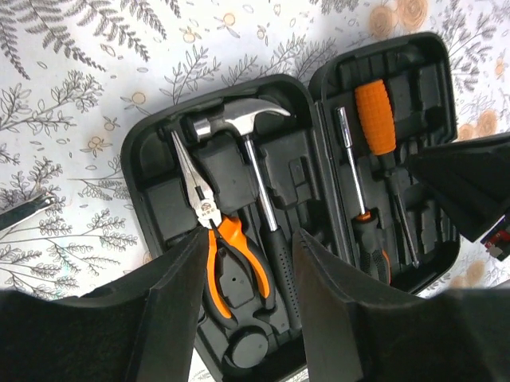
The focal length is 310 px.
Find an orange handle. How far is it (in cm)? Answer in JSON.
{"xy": [372, 101], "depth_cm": 25.6}
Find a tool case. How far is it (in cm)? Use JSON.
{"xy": [304, 163], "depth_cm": 24.5}
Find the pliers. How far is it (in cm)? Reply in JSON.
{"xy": [227, 228], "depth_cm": 22.9}
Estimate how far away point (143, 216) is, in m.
0.20
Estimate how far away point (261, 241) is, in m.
0.26
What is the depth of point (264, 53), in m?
0.24
